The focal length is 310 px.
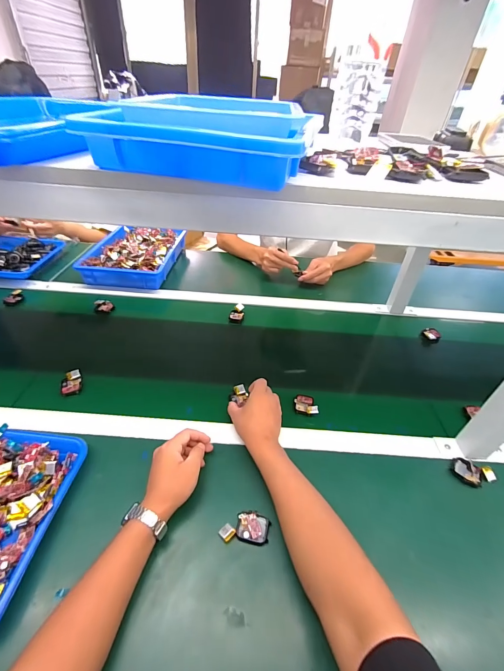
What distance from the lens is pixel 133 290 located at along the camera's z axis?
0.889 m

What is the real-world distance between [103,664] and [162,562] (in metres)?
0.102

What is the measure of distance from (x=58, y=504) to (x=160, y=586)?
177 millimetres

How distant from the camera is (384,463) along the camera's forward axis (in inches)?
20.14

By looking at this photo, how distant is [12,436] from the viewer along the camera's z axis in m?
0.490

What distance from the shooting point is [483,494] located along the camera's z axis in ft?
1.593

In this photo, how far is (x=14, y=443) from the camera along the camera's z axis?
1.578ft

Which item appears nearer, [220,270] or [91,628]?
[91,628]

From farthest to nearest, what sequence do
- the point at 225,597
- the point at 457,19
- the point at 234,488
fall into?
the point at 457,19 > the point at 234,488 > the point at 225,597

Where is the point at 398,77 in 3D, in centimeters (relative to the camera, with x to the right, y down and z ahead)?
(100.6, -177.1, 212.9)

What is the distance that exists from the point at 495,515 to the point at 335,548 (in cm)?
29.9

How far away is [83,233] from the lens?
111.3 centimetres

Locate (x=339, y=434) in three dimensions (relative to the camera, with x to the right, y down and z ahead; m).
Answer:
(0.155, 0.176, 0.552)

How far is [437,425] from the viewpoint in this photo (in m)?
0.599

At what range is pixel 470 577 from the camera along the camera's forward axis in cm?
40.9

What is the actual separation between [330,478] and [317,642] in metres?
0.192

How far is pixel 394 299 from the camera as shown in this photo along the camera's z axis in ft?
2.736

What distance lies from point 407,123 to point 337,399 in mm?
2193

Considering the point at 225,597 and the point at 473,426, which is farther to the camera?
the point at 473,426

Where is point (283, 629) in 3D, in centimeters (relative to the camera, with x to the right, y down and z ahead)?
(3.7, 34.5, 36.5)

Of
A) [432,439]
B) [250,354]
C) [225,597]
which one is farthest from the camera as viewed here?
[250,354]

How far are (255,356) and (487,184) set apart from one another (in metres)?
1.016
